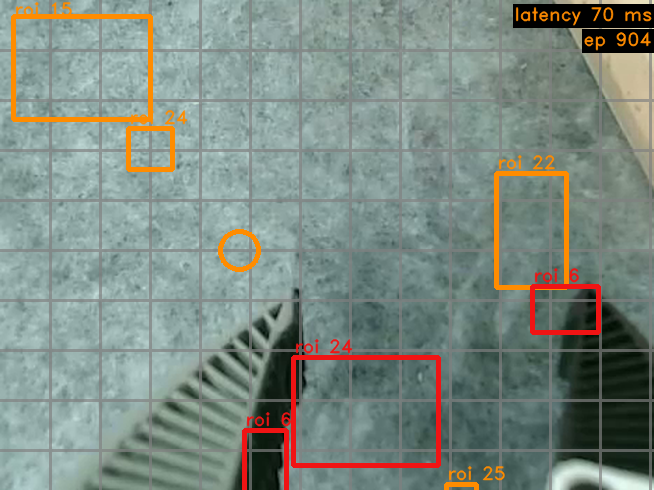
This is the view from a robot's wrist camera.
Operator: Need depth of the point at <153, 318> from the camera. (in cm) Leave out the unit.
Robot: 16.4
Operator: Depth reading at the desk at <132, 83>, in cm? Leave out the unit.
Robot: 18.0
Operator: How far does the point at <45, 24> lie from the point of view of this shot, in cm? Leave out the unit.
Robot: 18.9
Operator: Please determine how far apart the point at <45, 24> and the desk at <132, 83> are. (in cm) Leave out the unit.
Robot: 3.5
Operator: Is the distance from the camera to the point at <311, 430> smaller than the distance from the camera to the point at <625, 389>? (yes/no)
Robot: No
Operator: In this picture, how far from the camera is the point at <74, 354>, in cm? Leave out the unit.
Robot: 16.6
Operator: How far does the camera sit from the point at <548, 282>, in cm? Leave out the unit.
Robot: 15.0
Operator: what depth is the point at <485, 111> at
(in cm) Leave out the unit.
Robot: 16.2
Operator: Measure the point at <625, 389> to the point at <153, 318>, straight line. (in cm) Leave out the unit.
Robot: 11.3
